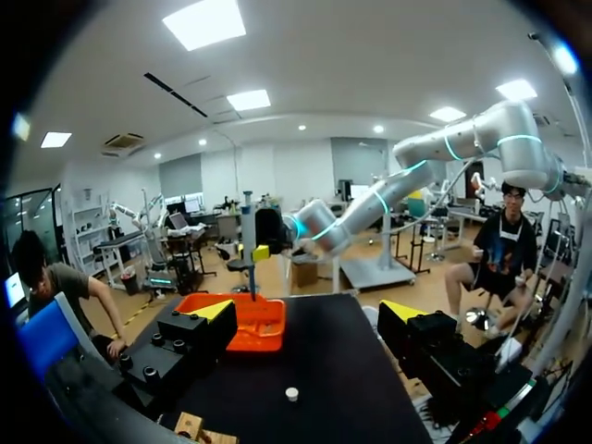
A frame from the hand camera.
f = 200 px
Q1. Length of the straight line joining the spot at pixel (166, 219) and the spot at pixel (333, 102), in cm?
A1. approx. 345.2 centimetres

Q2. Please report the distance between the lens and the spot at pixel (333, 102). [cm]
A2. approx. 287.4 centimetres

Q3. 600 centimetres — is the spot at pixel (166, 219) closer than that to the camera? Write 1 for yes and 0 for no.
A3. 1

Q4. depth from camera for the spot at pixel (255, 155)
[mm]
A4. approx. 4743 millimetres

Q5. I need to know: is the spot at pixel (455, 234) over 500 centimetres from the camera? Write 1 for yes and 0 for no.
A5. 0

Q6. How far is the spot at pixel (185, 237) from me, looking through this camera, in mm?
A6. approx. 1901 millimetres

